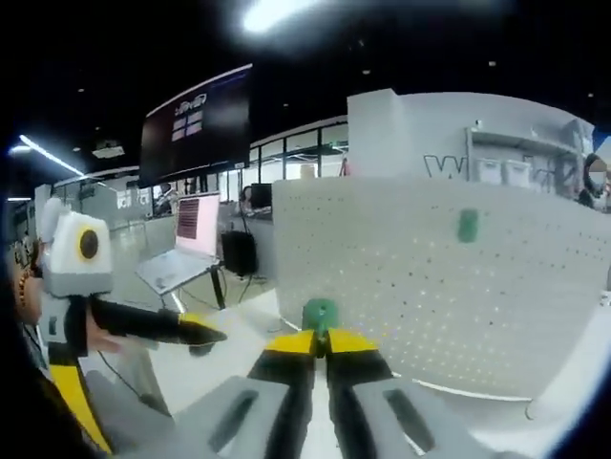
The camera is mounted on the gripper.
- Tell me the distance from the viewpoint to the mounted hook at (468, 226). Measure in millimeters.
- 213 mm.
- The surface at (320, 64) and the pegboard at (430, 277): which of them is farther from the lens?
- The surface at (320, 64).
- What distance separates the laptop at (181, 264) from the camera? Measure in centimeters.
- 61.1 cm.
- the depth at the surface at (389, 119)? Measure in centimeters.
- 230.7 cm.
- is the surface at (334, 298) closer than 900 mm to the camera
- Yes.
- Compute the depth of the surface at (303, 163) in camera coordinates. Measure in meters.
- 4.294 m.
